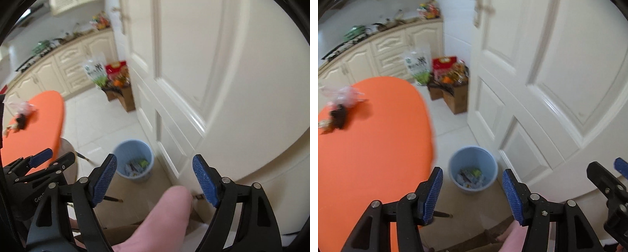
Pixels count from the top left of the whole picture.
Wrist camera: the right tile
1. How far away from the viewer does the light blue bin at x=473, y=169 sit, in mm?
866 mm
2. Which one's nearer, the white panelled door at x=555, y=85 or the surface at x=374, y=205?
The surface at x=374, y=205
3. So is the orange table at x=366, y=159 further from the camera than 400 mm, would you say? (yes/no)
No
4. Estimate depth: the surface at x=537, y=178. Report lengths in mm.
475 mm
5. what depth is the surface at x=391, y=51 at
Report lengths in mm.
1056 mm
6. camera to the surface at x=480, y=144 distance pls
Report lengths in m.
0.986 m
